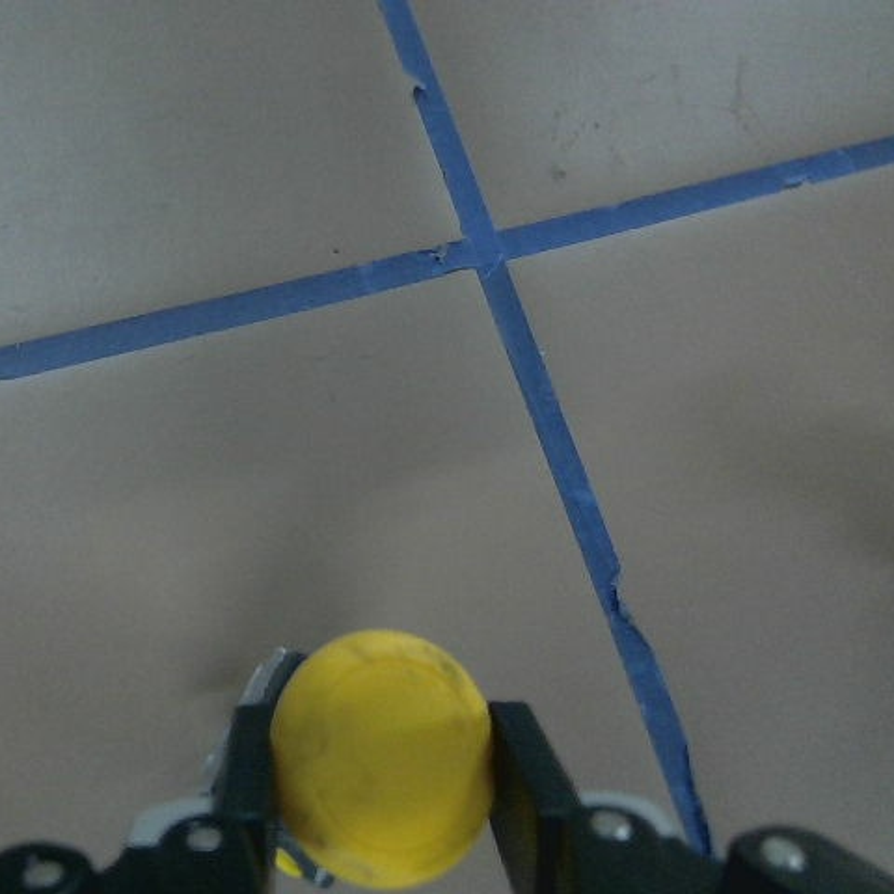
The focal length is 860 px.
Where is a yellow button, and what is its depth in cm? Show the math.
Pixel: (380, 727)
Opposite edges: (276, 759), (490, 759)
Size in pixels = 490 - 276 = 214 px
Real size ≈ 3.6 cm
Depth = focal length * real size / size in pixels = 860 * 3.6 / 214 = 14.5 cm
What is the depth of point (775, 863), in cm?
10.2
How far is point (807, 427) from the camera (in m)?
0.27
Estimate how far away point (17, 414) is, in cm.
23.9
